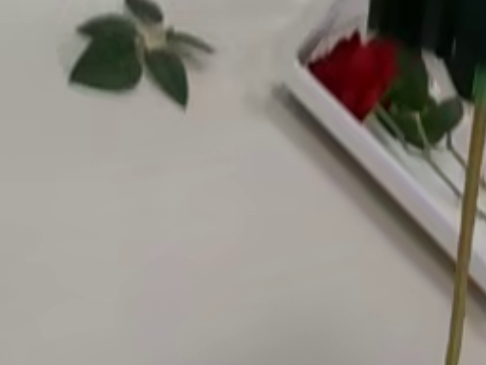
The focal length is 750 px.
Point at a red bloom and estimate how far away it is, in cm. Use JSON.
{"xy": [357, 75], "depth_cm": 68.0}
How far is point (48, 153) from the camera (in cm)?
45.4
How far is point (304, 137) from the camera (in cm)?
68.4
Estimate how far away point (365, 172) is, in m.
0.719
